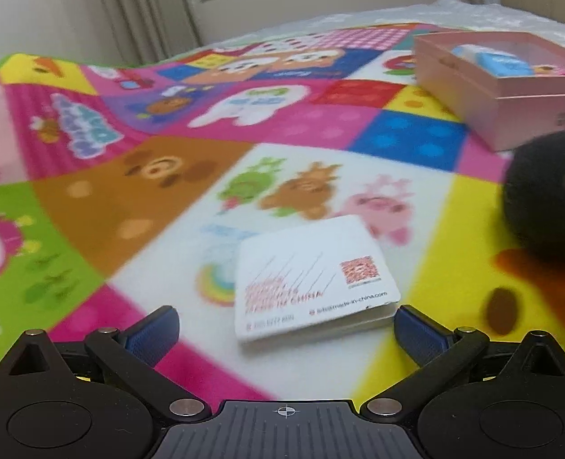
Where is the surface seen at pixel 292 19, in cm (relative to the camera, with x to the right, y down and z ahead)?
(6.0, -132.0, 181.2)

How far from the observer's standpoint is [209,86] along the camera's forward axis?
0.58 metres

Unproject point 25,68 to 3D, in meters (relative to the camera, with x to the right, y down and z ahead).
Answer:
(-0.415, -0.257, 0.374)

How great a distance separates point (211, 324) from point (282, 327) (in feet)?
0.17

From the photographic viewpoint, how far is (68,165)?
1.135 feet

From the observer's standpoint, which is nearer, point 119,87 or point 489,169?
point 489,169

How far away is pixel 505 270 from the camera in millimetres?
153

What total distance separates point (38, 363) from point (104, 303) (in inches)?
5.77

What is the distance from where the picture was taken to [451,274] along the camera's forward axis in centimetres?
16.3

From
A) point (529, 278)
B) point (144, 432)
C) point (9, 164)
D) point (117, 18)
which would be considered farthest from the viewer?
point (117, 18)

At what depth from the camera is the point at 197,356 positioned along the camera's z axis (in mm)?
165

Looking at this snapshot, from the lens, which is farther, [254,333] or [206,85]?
[206,85]

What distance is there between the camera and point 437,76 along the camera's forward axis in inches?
12.39

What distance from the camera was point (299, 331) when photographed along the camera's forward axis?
161 millimetres

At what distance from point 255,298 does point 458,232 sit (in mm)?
127

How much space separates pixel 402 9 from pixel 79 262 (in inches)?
53.97

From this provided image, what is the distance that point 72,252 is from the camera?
0.25 meters

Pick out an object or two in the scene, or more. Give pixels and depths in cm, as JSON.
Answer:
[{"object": "pink open box", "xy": [553, 111], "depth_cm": 20.9}, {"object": "white booklet", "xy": [310, 273], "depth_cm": 17.0}, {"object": "cartoon play mat", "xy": [150, 182], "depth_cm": 32.9}]
